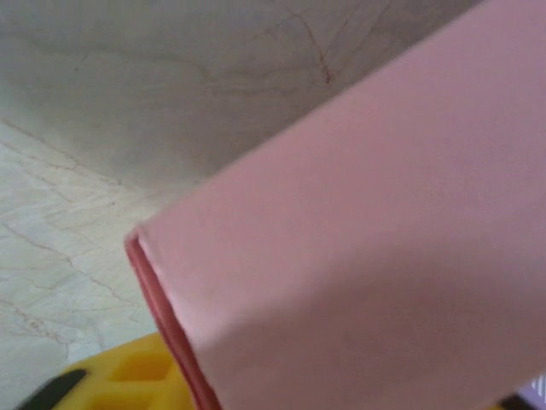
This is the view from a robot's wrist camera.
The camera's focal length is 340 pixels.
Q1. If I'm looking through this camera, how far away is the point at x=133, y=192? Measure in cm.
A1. 9.1 cm

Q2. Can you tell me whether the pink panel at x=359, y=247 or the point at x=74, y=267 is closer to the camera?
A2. the pink panel at x=359, y=247

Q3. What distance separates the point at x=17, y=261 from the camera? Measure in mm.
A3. 91 mm

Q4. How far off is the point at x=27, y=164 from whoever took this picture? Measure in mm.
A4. 66 mm

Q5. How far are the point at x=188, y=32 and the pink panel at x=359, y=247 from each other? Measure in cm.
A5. 4.8 cm

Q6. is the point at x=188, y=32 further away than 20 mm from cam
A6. yes

